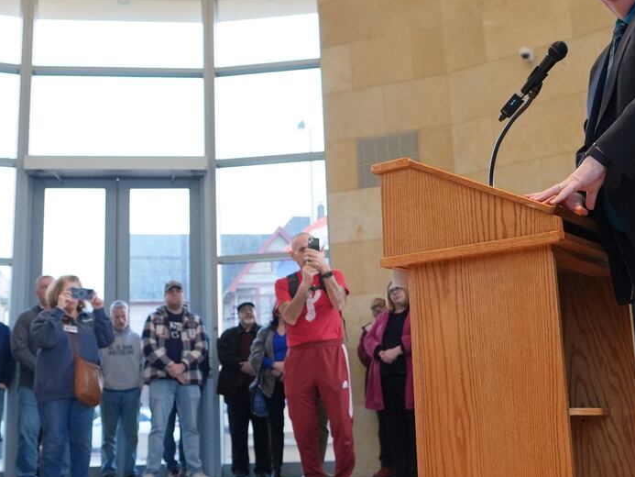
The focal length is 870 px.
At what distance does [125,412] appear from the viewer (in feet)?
24.5

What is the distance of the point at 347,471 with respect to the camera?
496 centimetres

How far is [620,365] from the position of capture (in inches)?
89.6

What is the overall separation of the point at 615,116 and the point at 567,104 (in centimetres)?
575

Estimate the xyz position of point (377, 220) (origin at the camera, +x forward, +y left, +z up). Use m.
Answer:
(8.26, -0.56, 0.17)

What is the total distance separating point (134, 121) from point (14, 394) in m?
2.97

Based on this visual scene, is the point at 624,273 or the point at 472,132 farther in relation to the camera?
the point at 472,132

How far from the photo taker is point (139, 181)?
8940 millimetres

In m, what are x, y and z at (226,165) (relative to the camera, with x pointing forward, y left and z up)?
(8.90, 0.94, 0.75)

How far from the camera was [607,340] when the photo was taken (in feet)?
7.57

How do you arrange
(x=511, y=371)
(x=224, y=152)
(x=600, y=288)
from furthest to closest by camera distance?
(x=224, y=152), (x=600, y=288), (x=511, y=371)

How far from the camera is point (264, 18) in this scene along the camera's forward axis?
9284 mm

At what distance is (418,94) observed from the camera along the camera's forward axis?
8.34 m

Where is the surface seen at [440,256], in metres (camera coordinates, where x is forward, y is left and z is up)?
(2.11, -0.29, -0.04)

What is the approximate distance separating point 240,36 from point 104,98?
1.59m

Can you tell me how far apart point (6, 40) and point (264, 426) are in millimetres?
4705

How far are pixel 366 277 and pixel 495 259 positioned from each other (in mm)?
6145

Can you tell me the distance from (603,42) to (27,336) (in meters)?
5.31

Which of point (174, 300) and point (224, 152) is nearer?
point (174, 300)

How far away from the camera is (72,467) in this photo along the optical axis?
5458 millimetres

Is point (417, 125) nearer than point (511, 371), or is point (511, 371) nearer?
point (511, 371)

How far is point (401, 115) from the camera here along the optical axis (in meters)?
8.38

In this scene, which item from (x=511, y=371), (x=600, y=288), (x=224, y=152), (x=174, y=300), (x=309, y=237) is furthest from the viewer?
(x=224, y=152)
